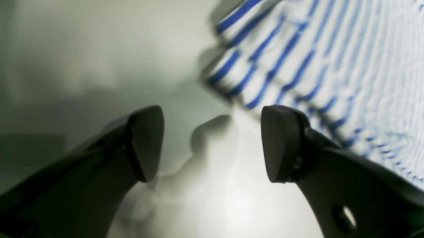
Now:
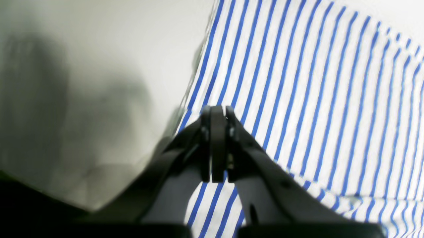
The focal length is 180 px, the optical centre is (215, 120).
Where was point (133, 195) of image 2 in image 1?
on the gripper
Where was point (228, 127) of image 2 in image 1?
on the gripper
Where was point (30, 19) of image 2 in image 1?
out of view
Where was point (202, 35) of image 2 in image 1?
out of view
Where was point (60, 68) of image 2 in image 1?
out of view
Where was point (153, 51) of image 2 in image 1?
out of view
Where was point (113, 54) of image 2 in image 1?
out of view
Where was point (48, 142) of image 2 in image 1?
out of view
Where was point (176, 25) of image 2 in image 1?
out of view
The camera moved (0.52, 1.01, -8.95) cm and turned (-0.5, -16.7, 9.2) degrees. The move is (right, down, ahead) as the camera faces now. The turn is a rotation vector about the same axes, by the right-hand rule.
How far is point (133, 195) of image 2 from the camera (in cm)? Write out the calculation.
In image 1: it moves with the camera, so can't triangulate
Depth by eye ≈ 5.8 cm
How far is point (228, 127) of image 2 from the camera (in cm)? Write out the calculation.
In image 1: it moves with the camera, so can't triangulate
Depth by eye ≈ 9.7 cm
